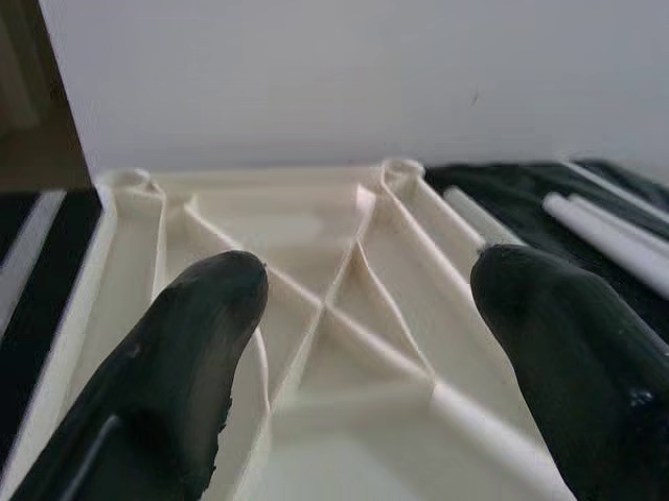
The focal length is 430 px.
Check: the spot at x=553, y=339 nearer than 4 inches to camera? True or false?
True.
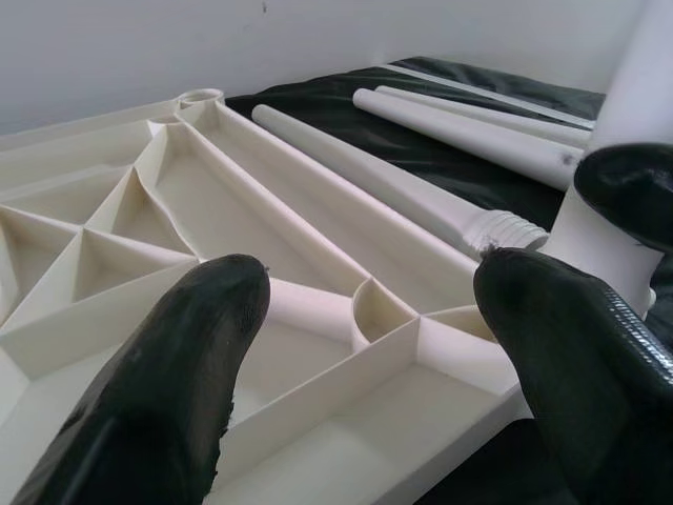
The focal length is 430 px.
Check: the spot at x=232, y=225 nearer than 24 inches to camera? True or false?
True.
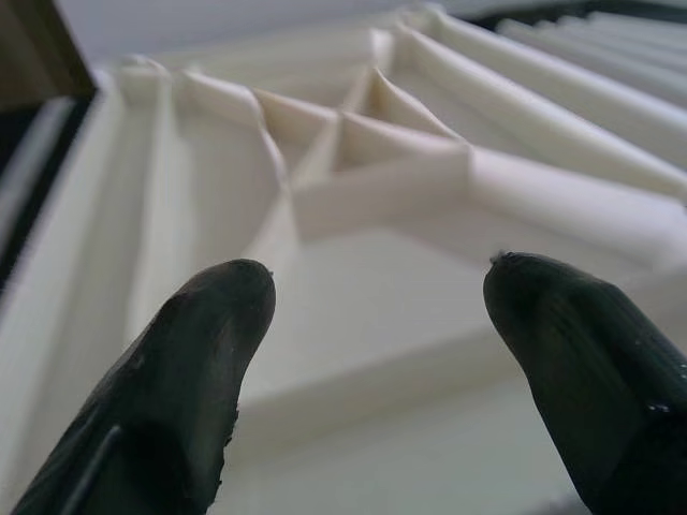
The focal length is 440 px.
Check: the spot at x=306, y=107 nearer than 5 inches to camera? True or false?
False.
